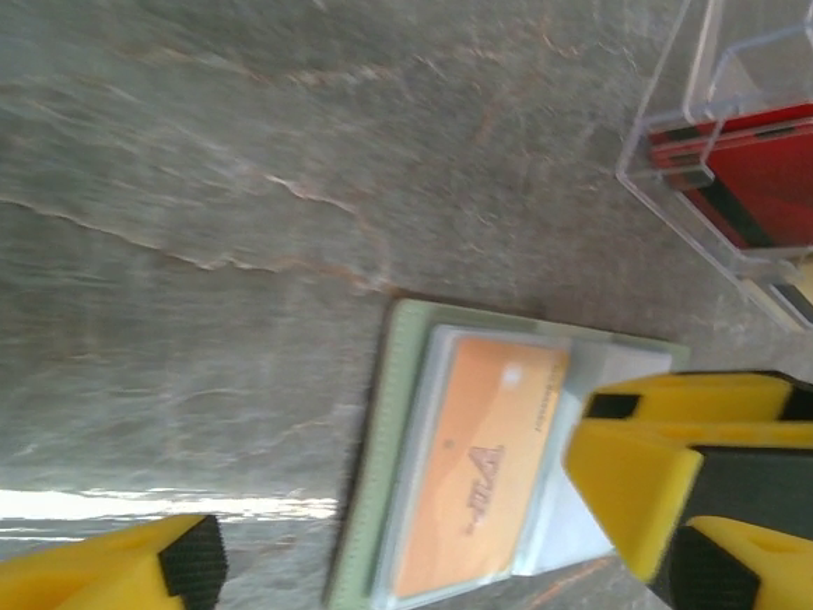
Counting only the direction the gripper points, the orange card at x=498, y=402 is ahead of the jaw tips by 0.083 meters.
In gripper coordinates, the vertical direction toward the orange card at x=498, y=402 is down.
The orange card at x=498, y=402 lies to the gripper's right.
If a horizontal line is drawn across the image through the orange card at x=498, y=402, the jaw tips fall below it.
